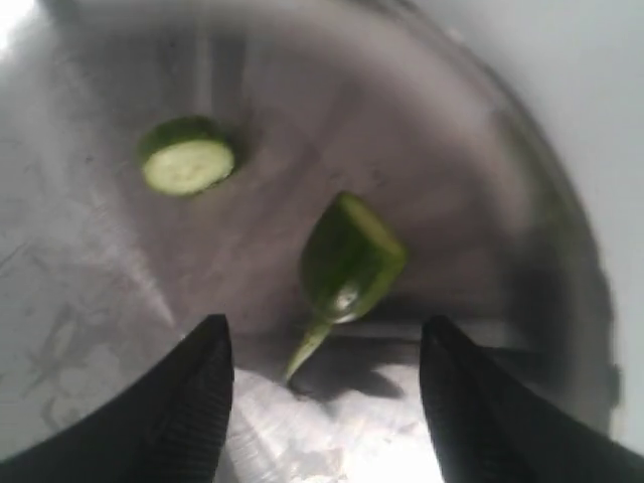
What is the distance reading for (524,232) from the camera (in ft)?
0.483

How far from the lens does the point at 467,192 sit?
15.0 cm

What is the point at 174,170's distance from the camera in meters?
0.142

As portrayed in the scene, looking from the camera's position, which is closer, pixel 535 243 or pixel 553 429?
pixel 553 429

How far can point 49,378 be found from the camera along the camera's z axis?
16.5cm

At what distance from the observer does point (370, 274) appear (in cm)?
13.6

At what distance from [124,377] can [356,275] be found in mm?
86

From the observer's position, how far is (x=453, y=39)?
15.4 centimetres

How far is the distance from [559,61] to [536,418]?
0.115 meters

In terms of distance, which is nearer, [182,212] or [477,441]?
[477,441]

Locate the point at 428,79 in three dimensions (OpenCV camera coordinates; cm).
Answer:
(3.4, -4.3, 15.4)

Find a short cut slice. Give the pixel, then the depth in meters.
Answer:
(188, 162), 0.142 meters

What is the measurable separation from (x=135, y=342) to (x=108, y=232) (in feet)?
0.122

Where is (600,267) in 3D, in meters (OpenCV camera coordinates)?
(0.080, 0.014, 0.143)

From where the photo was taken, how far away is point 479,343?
0.147m

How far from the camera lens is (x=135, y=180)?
16.6cm

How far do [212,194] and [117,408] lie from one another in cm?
9.3
